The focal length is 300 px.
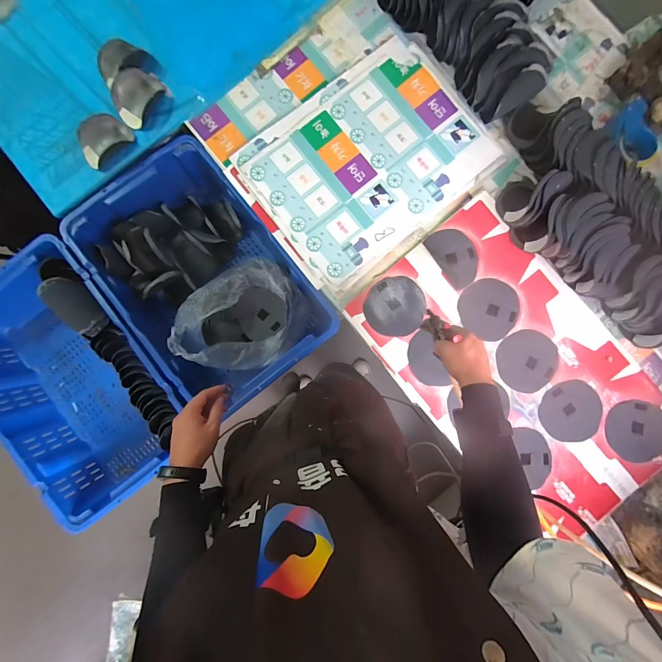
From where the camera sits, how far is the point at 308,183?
2.536ft

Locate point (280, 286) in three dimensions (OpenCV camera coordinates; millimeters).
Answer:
(-141, -125, 832)

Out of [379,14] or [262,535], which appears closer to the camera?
[262,535]

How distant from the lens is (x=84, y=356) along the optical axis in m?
0.944

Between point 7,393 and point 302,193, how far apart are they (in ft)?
3.277

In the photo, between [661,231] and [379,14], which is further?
[379,14]

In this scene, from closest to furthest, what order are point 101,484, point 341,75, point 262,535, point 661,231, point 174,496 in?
point 262,535 → point 174,496 → point 661,231 → point 341,75 → point 101,484

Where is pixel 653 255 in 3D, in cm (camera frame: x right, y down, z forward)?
(71.8, -16.7, 66.7)

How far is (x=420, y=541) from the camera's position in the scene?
241 mm

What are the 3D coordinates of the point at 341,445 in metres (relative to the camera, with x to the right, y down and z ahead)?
(0.015, 0.161, 0.423)

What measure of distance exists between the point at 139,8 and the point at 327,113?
614 millimetres

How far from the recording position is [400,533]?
0.248 m

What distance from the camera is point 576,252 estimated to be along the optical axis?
0.671m

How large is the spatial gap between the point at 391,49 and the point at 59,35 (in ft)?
3.053

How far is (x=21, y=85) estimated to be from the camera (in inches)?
32.81

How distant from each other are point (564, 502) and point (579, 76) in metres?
1.104

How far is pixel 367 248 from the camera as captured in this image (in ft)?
2.478

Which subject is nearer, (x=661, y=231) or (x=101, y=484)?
(x=661, y=231)

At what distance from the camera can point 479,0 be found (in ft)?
2.255

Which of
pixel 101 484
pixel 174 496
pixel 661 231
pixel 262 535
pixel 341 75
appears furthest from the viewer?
pixel 101 484

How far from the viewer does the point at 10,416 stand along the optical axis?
32.13 inches

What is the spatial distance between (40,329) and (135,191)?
0.543m

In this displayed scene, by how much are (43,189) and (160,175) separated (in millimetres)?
313
